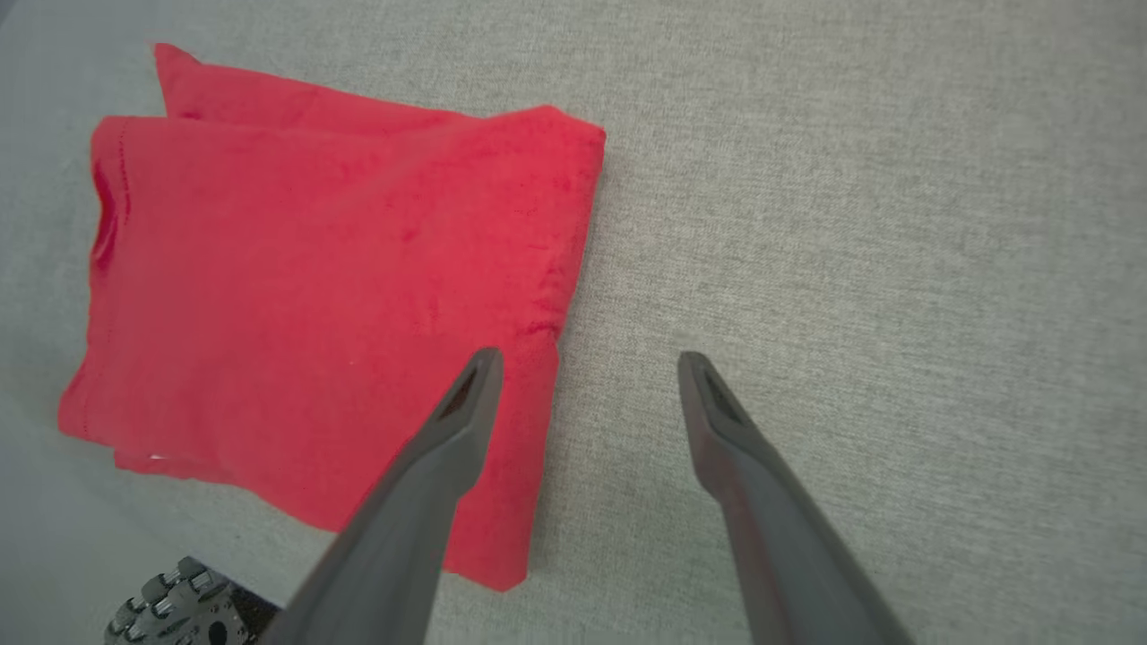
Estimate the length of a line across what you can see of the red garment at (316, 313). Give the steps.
Actual size ≈ 16.1 cm
Opposite edges: (281, 508), (357, 97)
Apparent size = √((357 − 281)² + (508 − 97)²) = 418 px
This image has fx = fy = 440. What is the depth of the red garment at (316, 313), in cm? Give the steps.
Depth = focal length × actual size / apparent size = 440 × 16.1 / 418 = 16.9 cm
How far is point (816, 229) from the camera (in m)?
0.146
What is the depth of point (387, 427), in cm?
14.4
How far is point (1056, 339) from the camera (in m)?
0.125
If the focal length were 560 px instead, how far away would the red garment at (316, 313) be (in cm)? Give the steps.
Depth = focal length × actual size / apparent size = 560 × 16.1 / 418 = 21.6 cm
